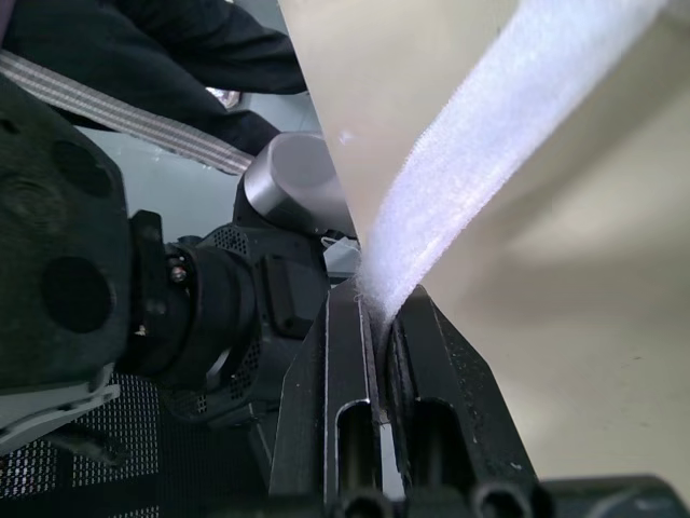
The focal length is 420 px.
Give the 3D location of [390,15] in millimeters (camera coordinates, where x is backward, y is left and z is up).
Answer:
(-163, -17, 97)

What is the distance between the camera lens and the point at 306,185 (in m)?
0.321

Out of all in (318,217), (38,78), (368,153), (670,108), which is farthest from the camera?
(38,78)

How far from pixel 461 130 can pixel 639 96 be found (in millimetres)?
77

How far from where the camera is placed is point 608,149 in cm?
11.2

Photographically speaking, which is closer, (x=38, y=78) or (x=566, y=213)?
(x=566, y=213)

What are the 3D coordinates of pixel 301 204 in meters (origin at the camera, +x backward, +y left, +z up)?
(-0.315, 0.034, 0.044)

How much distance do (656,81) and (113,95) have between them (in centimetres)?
83.4

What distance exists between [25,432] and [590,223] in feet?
0.540

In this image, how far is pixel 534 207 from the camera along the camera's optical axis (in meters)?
0.120

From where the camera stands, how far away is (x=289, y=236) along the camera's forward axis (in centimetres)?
30.3

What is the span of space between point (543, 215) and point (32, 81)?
2.708 ft

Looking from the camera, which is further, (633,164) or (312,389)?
(633,164)

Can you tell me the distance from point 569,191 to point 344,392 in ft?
0.294

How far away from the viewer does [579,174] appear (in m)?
0.114

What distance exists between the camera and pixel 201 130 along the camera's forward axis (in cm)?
84.9

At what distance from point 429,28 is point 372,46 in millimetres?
25

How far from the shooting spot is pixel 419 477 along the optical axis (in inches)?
2.49

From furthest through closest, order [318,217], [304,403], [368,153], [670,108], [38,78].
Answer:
[38,78] → [318,217] → [368,153] → [670,108] → [304,403]

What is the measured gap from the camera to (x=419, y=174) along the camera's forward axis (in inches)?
2.80

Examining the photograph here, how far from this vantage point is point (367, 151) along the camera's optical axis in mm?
160

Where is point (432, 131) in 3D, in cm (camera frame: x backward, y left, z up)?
(-6.9, -1.4, 2.2)

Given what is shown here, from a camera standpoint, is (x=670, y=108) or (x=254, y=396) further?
(x=254, y=396)
